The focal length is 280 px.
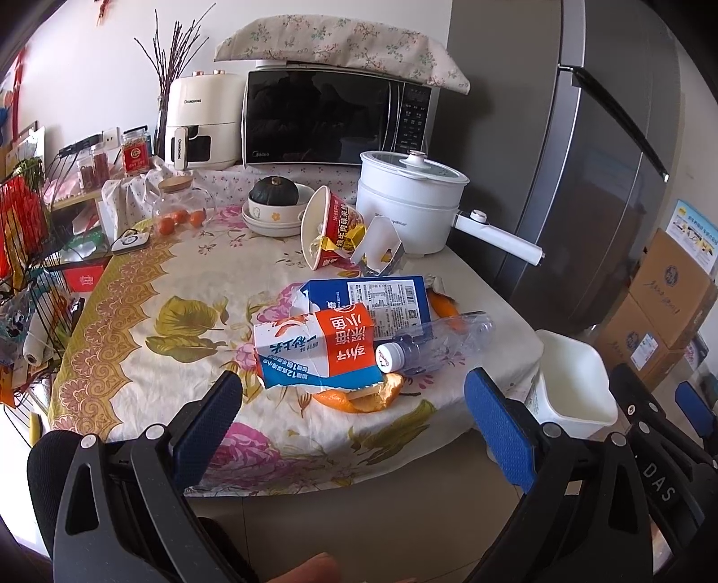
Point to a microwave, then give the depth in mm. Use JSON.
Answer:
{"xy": [332, 116], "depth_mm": 568}

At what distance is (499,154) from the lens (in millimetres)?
580

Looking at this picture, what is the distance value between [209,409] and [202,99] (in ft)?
2.595

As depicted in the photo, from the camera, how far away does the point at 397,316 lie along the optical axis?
1.186ft

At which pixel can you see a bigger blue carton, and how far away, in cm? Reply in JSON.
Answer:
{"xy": [373, 296], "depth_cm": 36.5}

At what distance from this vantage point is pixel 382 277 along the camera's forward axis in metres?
0.378

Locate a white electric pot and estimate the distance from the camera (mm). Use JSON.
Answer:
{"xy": [409, 197], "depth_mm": 484}

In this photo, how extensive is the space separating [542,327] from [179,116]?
49.89 inches

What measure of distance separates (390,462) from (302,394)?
20.2 centimetres

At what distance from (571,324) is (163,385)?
1197 mm

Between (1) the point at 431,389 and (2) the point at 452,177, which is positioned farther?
(2) the point at 452,177

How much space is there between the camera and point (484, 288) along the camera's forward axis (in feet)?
1.696

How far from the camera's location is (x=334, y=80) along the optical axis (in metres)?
0.501

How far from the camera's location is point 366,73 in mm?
500

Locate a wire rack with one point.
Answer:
(32, 269)

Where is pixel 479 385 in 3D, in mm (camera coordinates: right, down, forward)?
(52, 36, 100)

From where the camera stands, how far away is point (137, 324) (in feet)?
1.067

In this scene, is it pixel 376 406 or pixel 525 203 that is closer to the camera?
pixel 376 406

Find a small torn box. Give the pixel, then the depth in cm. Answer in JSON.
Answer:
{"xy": [382, 244], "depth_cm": 36.8}

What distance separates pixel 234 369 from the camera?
30.9cm

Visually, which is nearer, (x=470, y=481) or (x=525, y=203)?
(x=470, y=481)

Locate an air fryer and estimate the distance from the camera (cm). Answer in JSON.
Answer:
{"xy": [202, 121], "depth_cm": 55.0}

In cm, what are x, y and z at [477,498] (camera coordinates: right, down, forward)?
(27.8, 45.1, 45.0)
